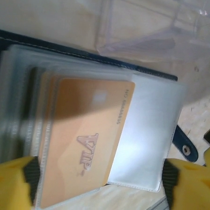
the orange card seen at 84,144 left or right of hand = left
